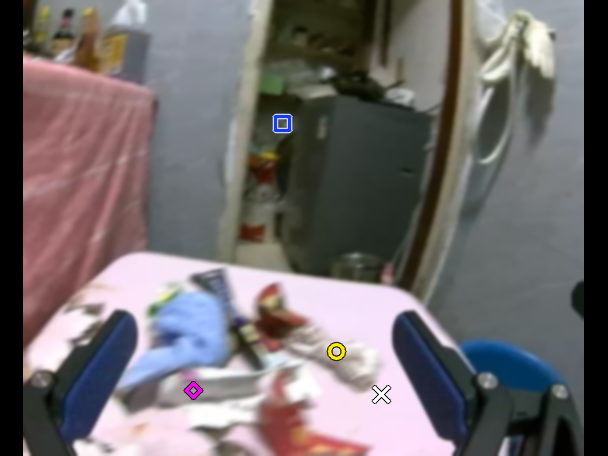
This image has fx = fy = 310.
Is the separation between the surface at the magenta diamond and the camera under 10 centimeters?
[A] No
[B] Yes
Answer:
A
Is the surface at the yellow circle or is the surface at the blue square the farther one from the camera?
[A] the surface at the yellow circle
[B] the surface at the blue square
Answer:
B
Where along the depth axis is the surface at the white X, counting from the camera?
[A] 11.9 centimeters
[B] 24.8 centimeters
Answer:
B
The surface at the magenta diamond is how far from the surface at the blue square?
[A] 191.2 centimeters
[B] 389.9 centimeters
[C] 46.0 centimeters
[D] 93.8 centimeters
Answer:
A
